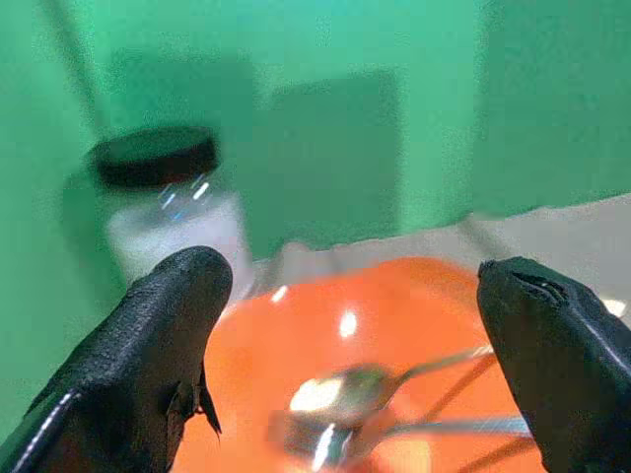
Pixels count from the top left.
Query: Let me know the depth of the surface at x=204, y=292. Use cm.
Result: 8.6 cm
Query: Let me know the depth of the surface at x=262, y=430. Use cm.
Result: 23.3 cm
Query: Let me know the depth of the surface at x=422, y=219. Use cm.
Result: 45.7 cm
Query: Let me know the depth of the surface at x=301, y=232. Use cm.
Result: 43.8 cm
